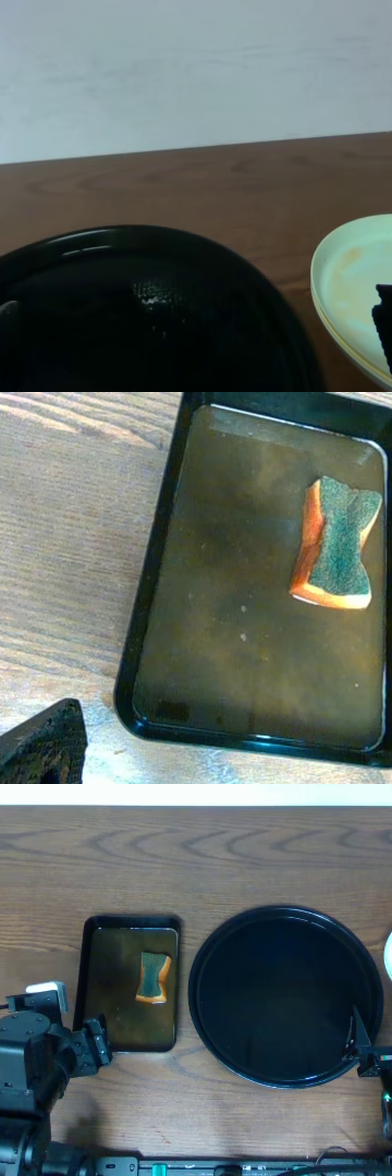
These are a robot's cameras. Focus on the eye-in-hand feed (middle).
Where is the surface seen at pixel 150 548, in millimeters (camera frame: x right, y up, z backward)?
(-29, 27, -281)

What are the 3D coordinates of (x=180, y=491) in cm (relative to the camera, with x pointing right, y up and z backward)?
(-1.1, 7.3, -31.6)

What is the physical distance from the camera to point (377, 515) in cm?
32.3

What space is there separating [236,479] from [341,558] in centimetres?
10.4

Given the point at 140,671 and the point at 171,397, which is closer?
the point at 140,671

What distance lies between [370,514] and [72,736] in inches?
10.47

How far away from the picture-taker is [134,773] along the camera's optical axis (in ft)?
0.87

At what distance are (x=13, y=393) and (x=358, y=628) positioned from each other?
318 millimetres

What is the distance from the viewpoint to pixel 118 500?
0.32 metres

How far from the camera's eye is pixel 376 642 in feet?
0.97

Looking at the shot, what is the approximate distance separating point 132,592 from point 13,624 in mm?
78

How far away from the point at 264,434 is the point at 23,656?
0.804ft

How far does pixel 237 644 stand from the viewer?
11.36 inches

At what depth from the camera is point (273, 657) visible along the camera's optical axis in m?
0.29

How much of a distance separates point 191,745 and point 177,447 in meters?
0.21

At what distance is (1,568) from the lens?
29.4cm

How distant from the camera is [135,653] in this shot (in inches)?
10.88

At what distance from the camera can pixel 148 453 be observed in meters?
0.33

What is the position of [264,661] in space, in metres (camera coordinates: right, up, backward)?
(0.048, -0.051, -0.287)

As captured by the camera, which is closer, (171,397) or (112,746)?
(112,746)
